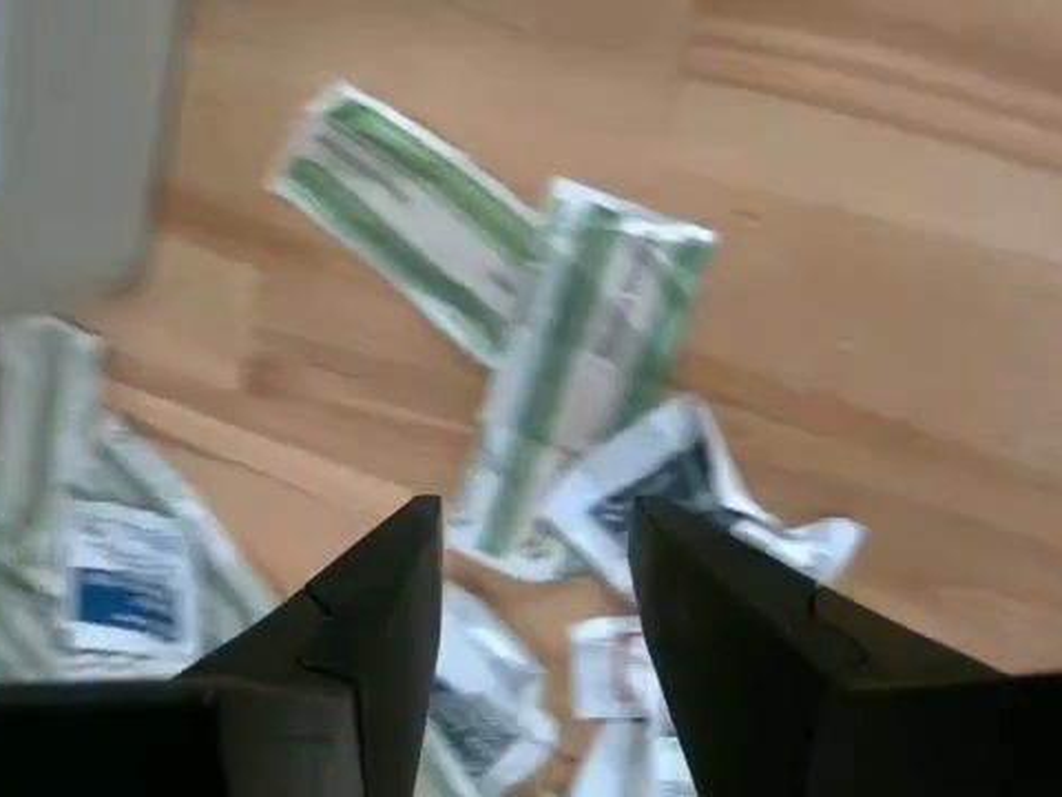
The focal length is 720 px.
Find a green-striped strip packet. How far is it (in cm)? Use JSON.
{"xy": [379, 180], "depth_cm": 16.3}
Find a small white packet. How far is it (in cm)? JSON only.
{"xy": [127, 572], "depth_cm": 21.5}
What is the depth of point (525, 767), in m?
0.188
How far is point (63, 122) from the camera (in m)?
0.147
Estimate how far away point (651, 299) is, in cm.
15.1
